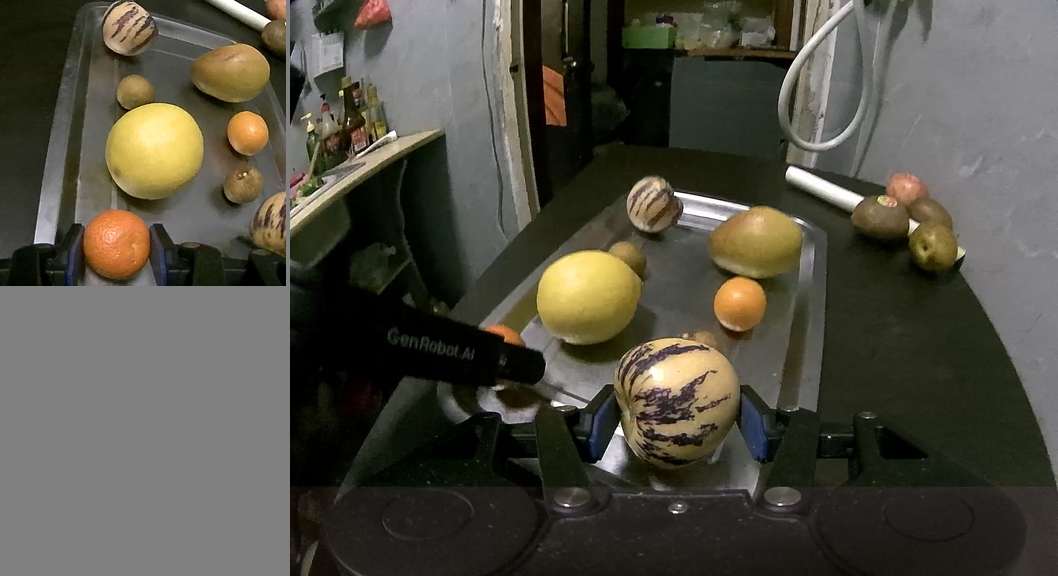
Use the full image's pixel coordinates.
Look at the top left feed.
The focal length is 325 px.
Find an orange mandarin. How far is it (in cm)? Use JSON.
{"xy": [116, 242], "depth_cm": 13.6}
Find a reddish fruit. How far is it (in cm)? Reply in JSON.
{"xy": [282, 6], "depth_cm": 43.2}
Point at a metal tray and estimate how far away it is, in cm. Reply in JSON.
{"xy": [66, 122], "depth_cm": 20.2}
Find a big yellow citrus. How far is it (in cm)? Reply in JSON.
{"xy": [154, 150], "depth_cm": 16.9}
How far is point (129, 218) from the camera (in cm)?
14.5
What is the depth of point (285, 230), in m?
0.146
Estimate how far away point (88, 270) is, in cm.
16.7
